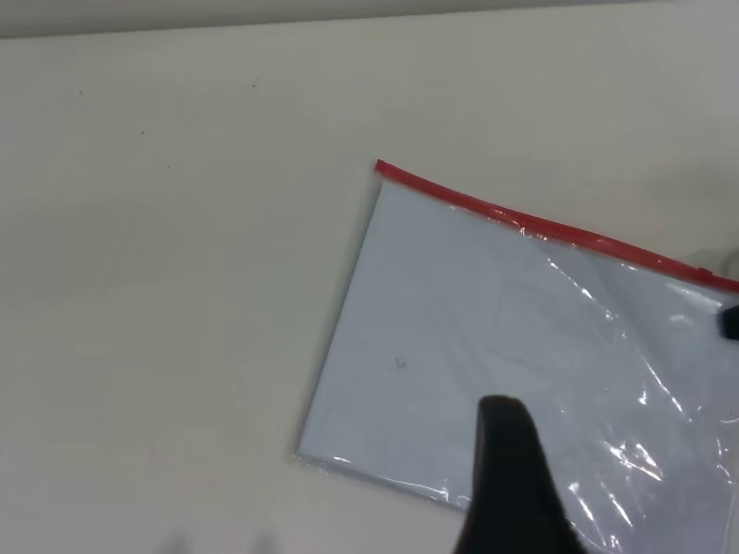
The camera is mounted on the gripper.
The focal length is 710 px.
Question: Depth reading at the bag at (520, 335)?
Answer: Depth: 515 mm.

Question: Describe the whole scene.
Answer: A flat, shiny grey pouch with a red strip along its top edge lies at an angle on a plain, pale surface. A blurry dark gripper finger rises from the bottom of the view, and part of another dark object shows at the right edge. The left side of the surface is mostly bare, with a few tiny dark specks.

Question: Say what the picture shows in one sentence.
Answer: A shiny grey pouch with a red strip along one edge lies on a pale surface, with a dark gripper finger in front of it.

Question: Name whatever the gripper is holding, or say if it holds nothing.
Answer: Nothing; the gripper appears empty.

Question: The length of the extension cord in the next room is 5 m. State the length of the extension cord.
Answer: The extension cord is 5 m long.

